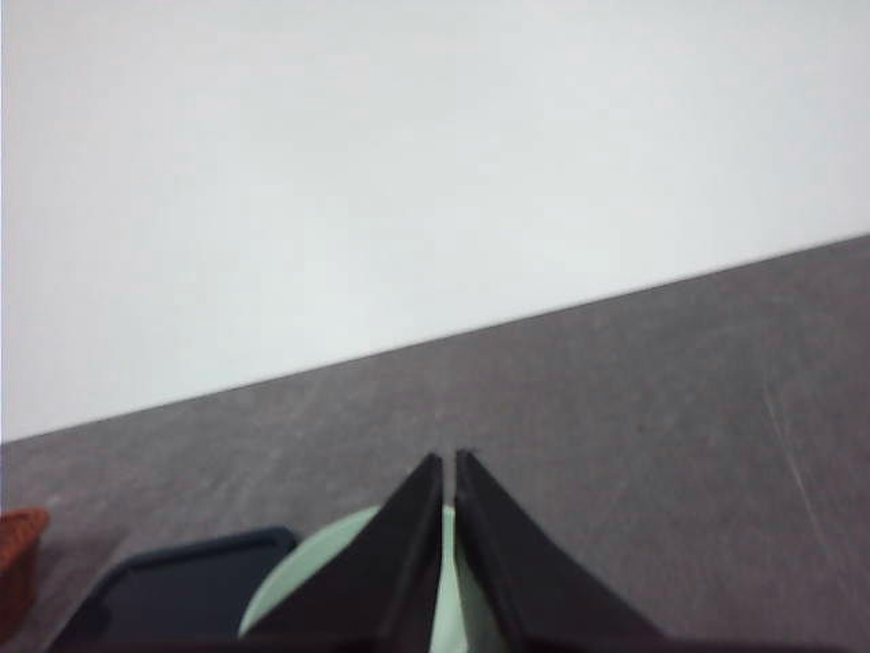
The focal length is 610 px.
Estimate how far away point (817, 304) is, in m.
0.58
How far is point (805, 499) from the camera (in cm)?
36.5
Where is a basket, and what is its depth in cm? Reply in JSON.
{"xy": [22, 527], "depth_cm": 46.4}
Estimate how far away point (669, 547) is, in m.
0.36
